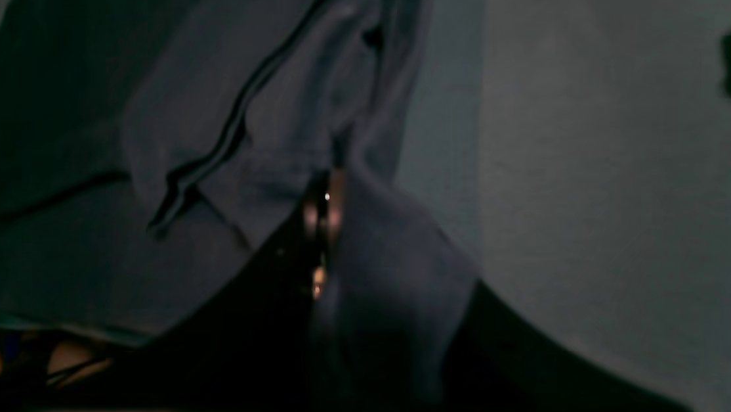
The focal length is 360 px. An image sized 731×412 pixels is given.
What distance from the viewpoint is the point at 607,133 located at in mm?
108

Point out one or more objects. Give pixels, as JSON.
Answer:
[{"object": "dark cloth", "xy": [279, 124]}]

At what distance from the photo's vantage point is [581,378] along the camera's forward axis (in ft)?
0.165

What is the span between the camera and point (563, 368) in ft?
0.171

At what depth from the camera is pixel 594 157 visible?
0.108m

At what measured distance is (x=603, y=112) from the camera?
4.29 inches

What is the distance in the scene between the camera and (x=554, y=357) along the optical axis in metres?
0.055

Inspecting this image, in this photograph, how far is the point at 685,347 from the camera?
0.096 m
